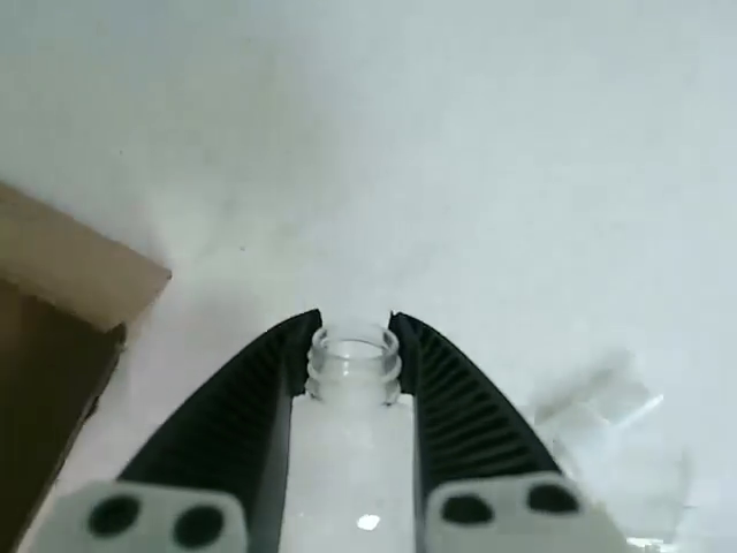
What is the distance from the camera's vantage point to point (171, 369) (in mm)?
164

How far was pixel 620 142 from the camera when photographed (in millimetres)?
174

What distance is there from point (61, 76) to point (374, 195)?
95 mm

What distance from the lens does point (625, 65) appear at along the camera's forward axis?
6.69 inches

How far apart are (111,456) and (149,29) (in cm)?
13.0

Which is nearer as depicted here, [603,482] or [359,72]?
[359,72]

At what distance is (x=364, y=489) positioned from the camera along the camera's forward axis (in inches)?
7.07

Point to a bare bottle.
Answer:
(351, 421)

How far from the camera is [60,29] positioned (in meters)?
0.144

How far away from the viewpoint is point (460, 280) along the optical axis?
174 millimetres

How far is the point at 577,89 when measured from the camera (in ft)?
0.554

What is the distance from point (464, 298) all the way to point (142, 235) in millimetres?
104

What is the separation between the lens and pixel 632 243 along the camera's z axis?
0.181 meters

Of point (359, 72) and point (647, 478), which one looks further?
point (647, 478)

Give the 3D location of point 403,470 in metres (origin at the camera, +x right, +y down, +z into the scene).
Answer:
(0.008, 0.067, 0.181)

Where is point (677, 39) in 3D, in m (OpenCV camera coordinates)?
(0.098, -0.078, 0.171)

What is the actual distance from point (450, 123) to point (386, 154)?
0.075 ft
